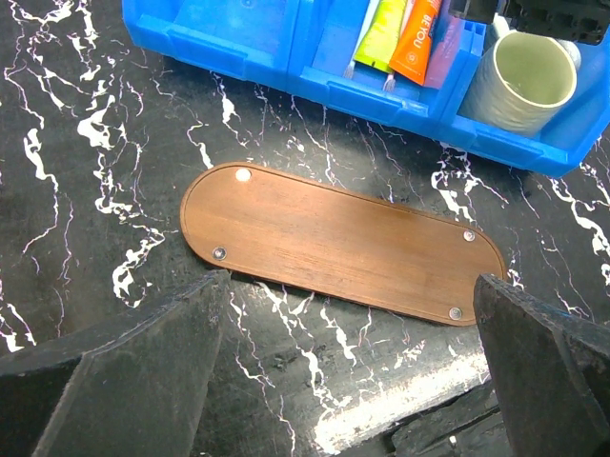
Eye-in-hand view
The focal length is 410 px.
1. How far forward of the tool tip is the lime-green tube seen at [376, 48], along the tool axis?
roughly 36.8 centimetres
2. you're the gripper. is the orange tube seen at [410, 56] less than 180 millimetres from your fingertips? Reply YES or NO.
NO
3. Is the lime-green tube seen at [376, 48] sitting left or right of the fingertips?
right
